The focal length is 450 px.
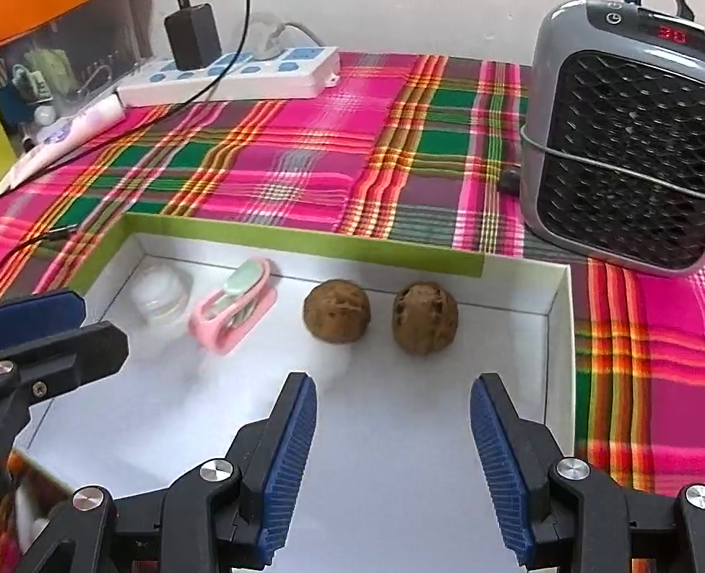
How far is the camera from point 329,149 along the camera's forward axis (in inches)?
12.38

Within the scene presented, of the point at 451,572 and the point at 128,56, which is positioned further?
the point at 128,56

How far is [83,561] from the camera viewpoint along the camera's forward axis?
0.172ft

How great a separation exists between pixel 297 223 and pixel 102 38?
0.482m

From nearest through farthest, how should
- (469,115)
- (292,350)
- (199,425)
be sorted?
(199,425), (292,350), (469,115)

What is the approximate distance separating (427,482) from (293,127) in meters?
0.285

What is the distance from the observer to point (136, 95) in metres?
0.422

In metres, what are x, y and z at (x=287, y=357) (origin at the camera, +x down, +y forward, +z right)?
(0.032, 0.201, -0.030)

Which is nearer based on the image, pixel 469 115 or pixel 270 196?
pixel 270 196

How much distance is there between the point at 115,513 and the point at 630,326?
0.714 feet

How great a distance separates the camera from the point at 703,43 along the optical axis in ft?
0.387

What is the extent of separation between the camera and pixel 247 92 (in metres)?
0.387

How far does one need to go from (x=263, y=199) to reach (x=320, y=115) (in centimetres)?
11.3

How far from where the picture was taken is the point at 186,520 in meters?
0.065

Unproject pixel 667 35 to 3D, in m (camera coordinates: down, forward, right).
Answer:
(-0.102, 0.125, 0.126)

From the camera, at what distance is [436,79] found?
0.383 m

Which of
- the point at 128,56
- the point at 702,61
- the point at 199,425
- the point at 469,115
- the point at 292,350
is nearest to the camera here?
the point at 702,61

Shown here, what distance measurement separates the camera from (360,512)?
0.152 m

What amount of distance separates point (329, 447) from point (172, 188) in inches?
8.96

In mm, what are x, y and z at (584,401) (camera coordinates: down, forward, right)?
(51, 169, 99)

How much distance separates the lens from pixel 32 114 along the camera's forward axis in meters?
0.465

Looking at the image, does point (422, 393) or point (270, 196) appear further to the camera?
point (270, 196)

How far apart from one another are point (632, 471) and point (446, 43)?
19.25 inches
